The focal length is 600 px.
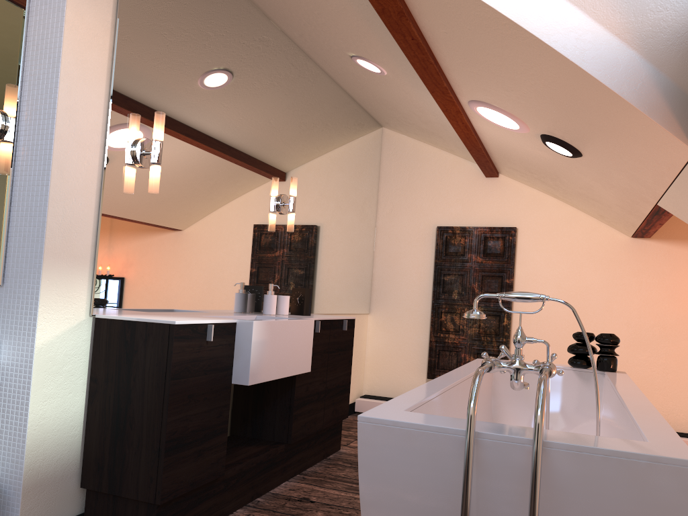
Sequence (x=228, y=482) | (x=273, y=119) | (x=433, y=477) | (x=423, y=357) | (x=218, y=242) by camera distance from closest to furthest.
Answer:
(x=433, y=477)
(x=228, y=482)
(x=218, y=242)
(x=273, y=119)
(x=423, y=357)

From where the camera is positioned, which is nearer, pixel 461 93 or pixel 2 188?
pixel 2 188

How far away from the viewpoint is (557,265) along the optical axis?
4692 millimetres

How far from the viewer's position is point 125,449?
85.3 inches

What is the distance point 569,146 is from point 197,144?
182cm

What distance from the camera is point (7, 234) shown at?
2074 mm

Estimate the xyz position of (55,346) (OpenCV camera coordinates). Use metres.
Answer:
(-1.01, 0.23, 2.09)

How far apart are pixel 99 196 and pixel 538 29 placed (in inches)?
65.6

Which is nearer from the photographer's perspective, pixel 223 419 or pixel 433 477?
pixel 433 477

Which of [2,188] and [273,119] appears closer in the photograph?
[2,188]

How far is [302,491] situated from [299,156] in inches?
79.2

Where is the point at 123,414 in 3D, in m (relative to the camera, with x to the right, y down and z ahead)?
(-0.81, 0.48, 2.17)

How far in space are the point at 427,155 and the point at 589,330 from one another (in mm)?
1961

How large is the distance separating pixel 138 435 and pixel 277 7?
2.25 meters

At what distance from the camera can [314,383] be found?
328 centimetres

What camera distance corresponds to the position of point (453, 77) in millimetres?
2880

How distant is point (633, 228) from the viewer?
4.13 m

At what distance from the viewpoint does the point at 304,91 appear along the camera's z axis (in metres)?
3.82

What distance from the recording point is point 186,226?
8.94ft

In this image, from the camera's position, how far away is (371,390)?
5205 mm

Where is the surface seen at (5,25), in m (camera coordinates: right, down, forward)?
(-1.23, -0.93, 2.16)

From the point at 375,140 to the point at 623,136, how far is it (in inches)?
116

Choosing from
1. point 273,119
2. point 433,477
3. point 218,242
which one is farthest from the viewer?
point 273,119
